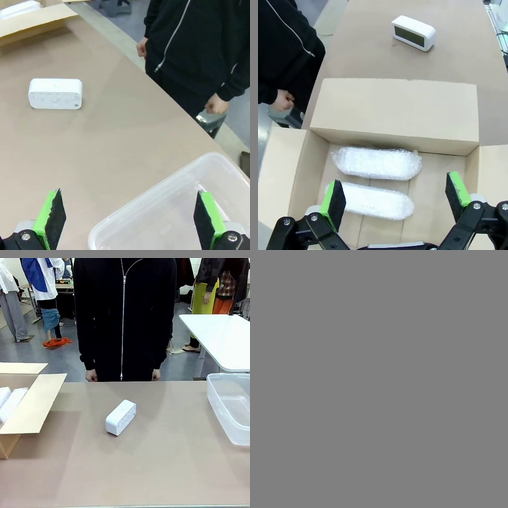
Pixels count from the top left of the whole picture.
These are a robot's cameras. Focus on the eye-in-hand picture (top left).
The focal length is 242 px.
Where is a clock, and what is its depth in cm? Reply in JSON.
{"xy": [56, 93], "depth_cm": 57.9}
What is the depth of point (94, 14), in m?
2.685
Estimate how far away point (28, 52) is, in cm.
76.2
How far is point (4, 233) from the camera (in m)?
0.425
